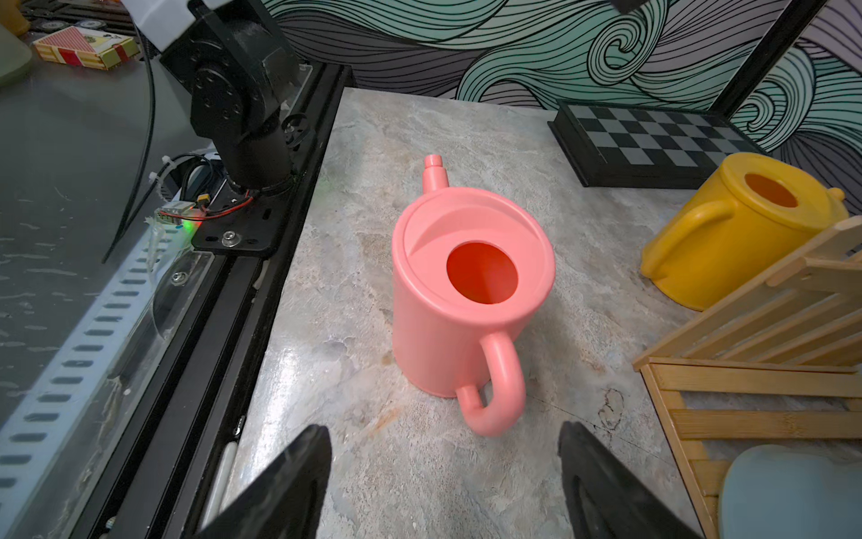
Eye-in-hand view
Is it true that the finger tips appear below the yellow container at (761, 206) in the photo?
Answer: Yes.
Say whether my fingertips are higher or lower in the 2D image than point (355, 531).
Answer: Higher.
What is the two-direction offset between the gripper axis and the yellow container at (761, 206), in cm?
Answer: Right 25.2 cm; up 2.1 cm.
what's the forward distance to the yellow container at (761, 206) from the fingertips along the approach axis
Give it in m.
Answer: 0.172 m.
